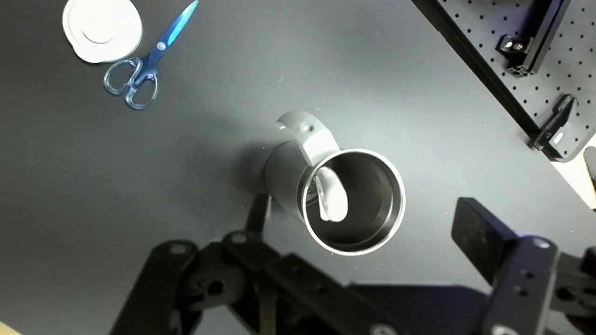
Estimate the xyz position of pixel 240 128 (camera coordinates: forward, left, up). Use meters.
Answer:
(0.474, 0.083, 0.058)

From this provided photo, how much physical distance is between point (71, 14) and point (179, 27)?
0.124m

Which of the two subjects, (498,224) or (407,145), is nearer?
(498,224)

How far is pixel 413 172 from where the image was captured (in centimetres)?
53.0

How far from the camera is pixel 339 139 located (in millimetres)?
504

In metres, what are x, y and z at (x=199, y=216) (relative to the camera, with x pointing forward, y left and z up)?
(0.475, 0.139, -0.065)

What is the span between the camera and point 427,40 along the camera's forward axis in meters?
0.517

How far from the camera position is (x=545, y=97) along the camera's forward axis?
0.565 metres

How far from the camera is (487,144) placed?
55.2cm

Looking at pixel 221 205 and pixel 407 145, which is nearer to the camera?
pixel 221 205

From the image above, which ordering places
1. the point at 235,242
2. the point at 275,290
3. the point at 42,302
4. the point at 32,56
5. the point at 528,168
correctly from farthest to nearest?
1. the point at 528,168
2. the point at 42,302
3. the point at 32,56
4. the point at 235,242
5. the point at 275,290

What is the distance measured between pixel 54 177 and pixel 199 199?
0.180 meters

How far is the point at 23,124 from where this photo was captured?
423 millimetres

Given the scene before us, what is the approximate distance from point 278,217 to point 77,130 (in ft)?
0.932

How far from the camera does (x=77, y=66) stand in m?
0.428

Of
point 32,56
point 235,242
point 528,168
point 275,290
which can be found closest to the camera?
point 275,290

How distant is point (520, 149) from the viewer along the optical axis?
0.566m

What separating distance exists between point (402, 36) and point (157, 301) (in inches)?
20.34

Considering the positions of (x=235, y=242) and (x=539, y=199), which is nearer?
(x=235, y=242)

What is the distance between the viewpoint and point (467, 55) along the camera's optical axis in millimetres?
546

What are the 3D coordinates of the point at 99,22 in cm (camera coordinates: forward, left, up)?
(42.1, 24.6, 18.1)

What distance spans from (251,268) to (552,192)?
661 millimetres

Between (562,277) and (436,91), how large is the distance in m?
0.461
